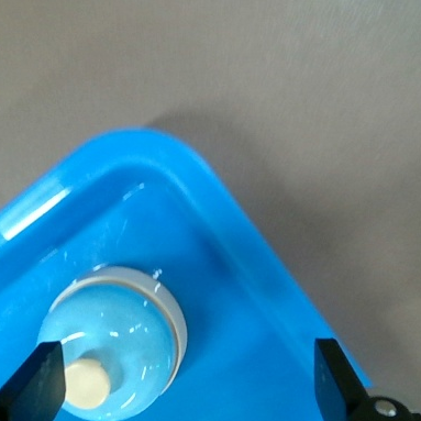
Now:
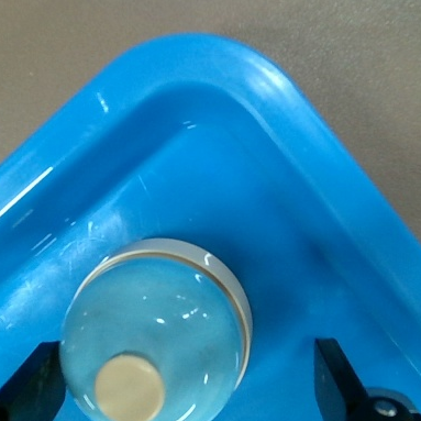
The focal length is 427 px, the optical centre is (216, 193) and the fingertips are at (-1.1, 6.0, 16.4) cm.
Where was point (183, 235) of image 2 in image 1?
[134, 264]
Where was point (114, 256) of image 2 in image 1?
[83, 280]
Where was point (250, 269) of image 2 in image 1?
[184, 292]
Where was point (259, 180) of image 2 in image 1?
[192, 225]
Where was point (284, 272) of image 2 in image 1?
[209, 294]
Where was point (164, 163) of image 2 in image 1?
[123, 210]
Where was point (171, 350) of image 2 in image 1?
[118, 355]
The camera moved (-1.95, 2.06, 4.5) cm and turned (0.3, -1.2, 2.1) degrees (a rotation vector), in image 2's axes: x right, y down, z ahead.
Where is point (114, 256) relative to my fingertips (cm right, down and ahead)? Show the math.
In image 1: (83, 280)
Lens distortion: small
With the camera's turn undone = (83, 280) rotated by (-0.3, 1.2, -2.1) degrees = (96, 286)
Disparity in y = 286 − 256 = 30 px
Pixels from centre = 286 − 193 = 93 px
Depth = (focal length × move down − pixels from centre × move ahead) ÷ disparity = (427 × 2.06 − 93 × 4.5) ÷ 30 = (879.62 − 418.5) ÷ 30 = 461.12 ÷ 30 = 15.4 cm
Right of the camera = (x − centre x) × depth ÷ focal length = (114 − 216) × 15.4 ÷ 427 = -3.7 cm
Down from the camera = (y − centre y) × depth ÷ focal length = (256 − 193) × 15.4 ÷ 427 = 2.3 cm
From the fingertips = (right, down, depth) − fingertips = (-3.7, 2.3, 15.4) − (-1.1, 6.0, 16.4) = (-2.6, -3.7, -1.0) cm
Between the fingers? no
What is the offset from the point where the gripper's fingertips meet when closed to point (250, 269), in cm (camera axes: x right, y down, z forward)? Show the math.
In image 1: (184, 292)
Lens distortion: small
With the camera's turn undone = (184, 292) rotated by (-0.3, 1.2, -2.1) degrees = (197, 295)
Disparity in x = 197 − 250 = -53 px
Pixels from centre = 197 − 216 = -19 px
Depth = (focal length × move right − pixels from centre × move ahead) ÷ disparity = (427 × (-1.95) − (-19) × 4.5) ÷ (-53) = (-832.65 − (-85.5)) ÷ (-53) = -747.15 ÷ (-53) = 14.1 cm
Right of the camera = (x − centre x) × depth ÷ focal length = (250 − 216) × 14.1 ÷ 427 = 1.1 cm
Down from the camera = (y − centre y) × depth ÷ focal length = (269 − 193) × 14.1 ÷ 427 = 2.5 cm
From the fingertips = (right, down, depth) − fingertips = (1.1, 2.5, 14.1) − (-1.1, 6.0, 16.4) = (2.2, -3.5, -2.3) cm
Between the fingers? no
